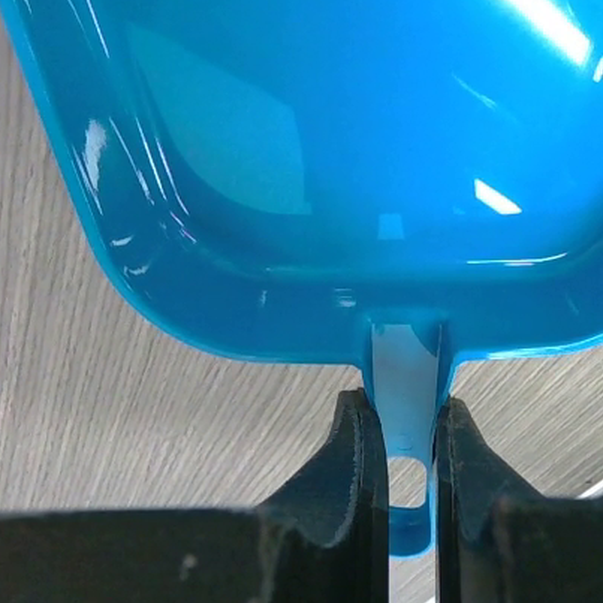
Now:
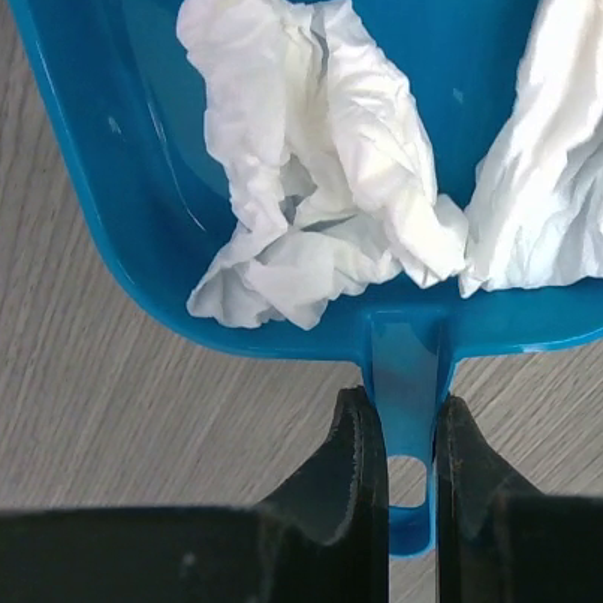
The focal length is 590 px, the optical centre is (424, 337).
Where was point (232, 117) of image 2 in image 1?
moved
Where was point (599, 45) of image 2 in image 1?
out of view
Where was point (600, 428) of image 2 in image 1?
out of view
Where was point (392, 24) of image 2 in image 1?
out of view
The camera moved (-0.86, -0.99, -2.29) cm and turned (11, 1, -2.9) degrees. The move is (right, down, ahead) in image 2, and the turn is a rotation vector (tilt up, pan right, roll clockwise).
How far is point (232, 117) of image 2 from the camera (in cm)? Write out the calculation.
In image 1: it moved, so can't triangulate
Depth by eye ≈ 9.5 cm
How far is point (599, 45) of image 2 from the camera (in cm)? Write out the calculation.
In image 1: out of view, so can't triangulate
Depth by eye ≈ 9.1 cm
